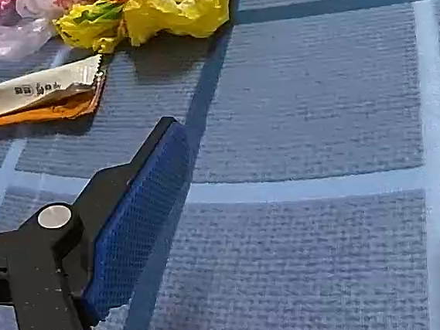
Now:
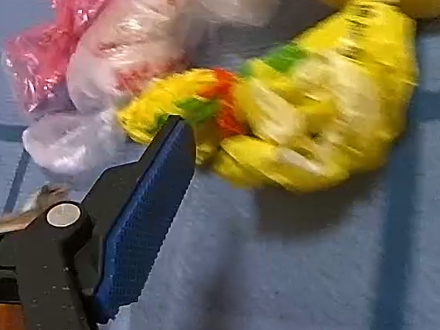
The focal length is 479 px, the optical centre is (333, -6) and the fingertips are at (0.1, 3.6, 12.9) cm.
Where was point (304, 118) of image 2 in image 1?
out of view
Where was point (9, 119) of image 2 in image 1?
out of view
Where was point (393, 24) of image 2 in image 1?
out of view
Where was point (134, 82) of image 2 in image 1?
[66, 2]
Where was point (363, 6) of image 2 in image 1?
out of view
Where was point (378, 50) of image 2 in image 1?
out of view
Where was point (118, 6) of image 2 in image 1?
out of view
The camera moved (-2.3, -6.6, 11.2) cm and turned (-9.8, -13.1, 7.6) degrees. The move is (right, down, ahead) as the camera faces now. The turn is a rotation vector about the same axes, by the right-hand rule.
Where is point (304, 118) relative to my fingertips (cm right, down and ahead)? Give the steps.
In image 1: out of view, so can't triangulate
Estimated depth ~ 12.5 cm
Right of the camera = (x - centre x) * depth / focal length = (304 - 333) * 12.5 / 479 = -0.8 cm
Down from the camera = (y - centre y) * depth / focal length = (118 - (-6)) * 12.5 / 479 = 3.2 cm
Offset = (right, down, depth) - fingertips = (-0.8, 3.2, 12.5) - (0.1, 3.6, 12.9) = (-0.9, -0.4, -0.4) cm
Would closing now pinch that exact spot? yes
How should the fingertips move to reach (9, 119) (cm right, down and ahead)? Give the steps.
In image 1: out of view, so can't triangulate
Estimated depth ~ 23.7 cm
Right of the camera ~ -19.9 cm
Down from the camera ~ 7.7 cm
Offset = (right, down, depth) - fingertips = (-19.9, 7.7, 23.7) - (0.1, 3.6, 12.9) = (-20.0, 4.1, 10.8) cm
Would closing now pinch that exact spot? no
